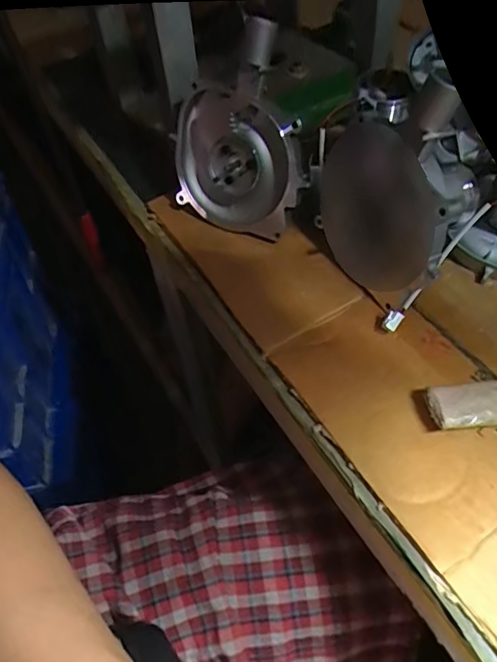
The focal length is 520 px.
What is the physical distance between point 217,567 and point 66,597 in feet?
0.48

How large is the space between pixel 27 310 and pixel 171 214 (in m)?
0.64

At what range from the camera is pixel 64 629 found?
0.27 m

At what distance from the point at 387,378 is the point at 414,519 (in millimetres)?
102

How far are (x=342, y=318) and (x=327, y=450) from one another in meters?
0.12

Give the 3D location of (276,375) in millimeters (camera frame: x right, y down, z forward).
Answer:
(21, 33, 386)

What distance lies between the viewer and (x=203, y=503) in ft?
1.50

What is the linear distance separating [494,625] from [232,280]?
0.31 metres

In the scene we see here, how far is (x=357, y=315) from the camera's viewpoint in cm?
41.2

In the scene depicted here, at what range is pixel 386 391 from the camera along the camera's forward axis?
36.5cm

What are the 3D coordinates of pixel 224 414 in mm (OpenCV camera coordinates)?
(-49, 175, 1082)

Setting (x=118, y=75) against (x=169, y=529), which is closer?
(x=169, y=529)

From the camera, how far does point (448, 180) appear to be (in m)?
0.39

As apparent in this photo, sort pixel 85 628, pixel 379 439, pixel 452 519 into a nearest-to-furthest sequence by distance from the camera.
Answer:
1. pixel 85 628
2. pixel 452 519
3. pixel 379 439

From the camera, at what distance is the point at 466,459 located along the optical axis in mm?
326

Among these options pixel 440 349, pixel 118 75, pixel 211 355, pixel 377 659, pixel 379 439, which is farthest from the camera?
pixel 211 355

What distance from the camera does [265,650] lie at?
1.299 feet

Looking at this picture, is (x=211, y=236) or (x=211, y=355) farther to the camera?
(x=211, y=355)

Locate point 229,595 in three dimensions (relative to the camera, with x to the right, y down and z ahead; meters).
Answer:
(-0.014, 0.201, 0.392)

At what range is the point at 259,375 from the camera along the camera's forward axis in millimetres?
388

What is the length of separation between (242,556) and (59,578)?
0.16m

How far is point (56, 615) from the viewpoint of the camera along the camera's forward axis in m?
0.28

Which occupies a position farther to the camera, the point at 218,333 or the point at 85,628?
the point at 218,333
